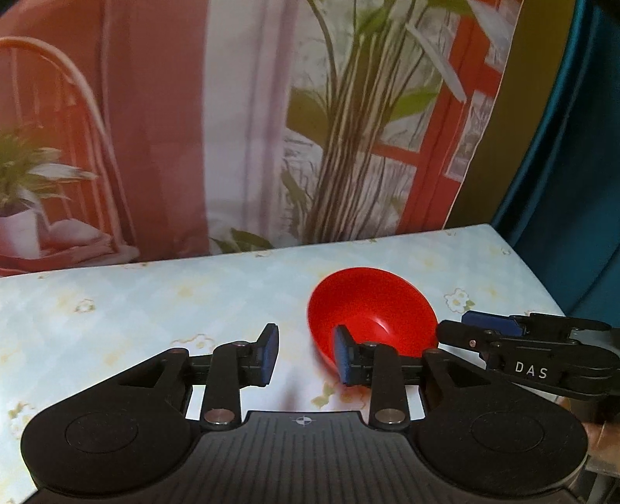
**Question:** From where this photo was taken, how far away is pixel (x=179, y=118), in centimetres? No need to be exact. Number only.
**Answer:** 27

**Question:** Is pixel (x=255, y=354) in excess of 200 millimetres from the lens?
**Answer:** nope

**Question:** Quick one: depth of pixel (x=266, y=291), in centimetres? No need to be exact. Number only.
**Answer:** 31

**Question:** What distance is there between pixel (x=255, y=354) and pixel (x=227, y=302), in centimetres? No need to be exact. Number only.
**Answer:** 20

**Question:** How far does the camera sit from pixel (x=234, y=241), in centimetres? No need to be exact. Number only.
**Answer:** 41

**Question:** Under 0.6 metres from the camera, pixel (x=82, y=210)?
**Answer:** yep

